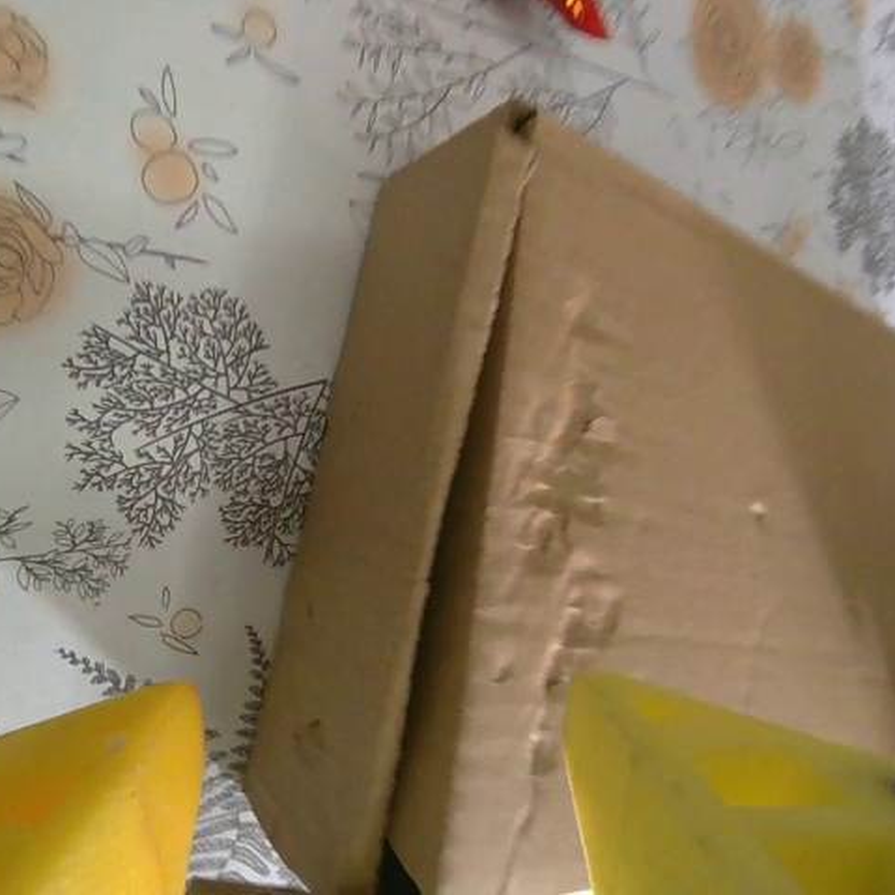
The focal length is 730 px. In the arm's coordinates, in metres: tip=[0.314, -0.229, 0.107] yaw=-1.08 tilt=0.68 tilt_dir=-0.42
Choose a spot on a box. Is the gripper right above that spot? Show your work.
Box: pixel (619, 447)
Spot straight below the gripper: (175, 580)
Error right in the image ≈ 0.079 m
Error up in the image ≈ 0.029 m
Image right, in the arm's axes = (cos(yaw), sin(yaw)) = (cos(-1.08), sin(-1.08)) = (0.471, -0.882)
Image up, in the arm's axes = (-sin(yaw), cos(yaw)) = (0.882, 0.471)
Move = error right · image right + error up · image up = 0.079 · (0.471, -0.882) + 0.029 · (0.882, 0.471) = (0.063, -0.056) m
New position = tip + move = (0.314, -0.229) + (0.063, -0.056) = (0.377, -0.285) m
Distance to move = √(0.063² + (-0.056)²) = 0.084 m
Lined up (within 0.02 m)? 0.084 ≥ 0.02, so no
